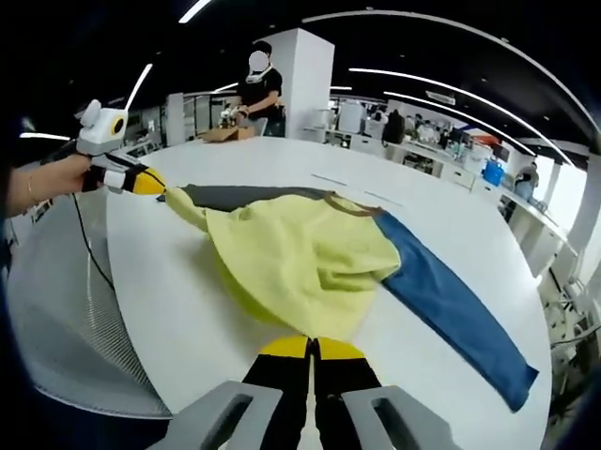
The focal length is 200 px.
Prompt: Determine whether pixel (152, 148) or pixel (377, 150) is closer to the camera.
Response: pixel (377, 150)

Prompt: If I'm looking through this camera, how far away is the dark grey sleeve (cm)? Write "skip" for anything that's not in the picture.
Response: 43.3

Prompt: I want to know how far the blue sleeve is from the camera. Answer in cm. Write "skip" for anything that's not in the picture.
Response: 20.0

